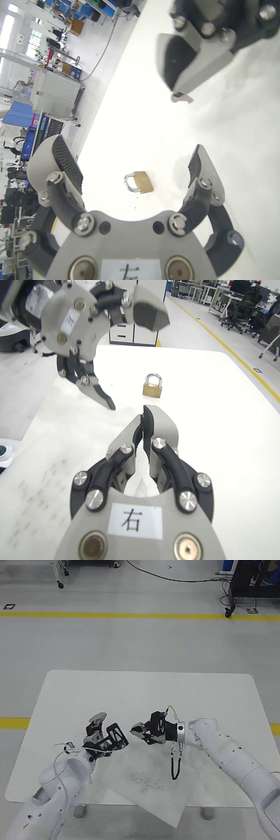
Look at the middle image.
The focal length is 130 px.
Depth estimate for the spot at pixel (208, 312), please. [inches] About 161.6 in.
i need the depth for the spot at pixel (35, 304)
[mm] About 113 mm.
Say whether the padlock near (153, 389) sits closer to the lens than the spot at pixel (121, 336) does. Yes.
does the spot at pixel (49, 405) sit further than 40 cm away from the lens No.
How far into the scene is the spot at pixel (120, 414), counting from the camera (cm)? About 27.6 cm.
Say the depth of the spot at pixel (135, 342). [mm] About 1943 mm.
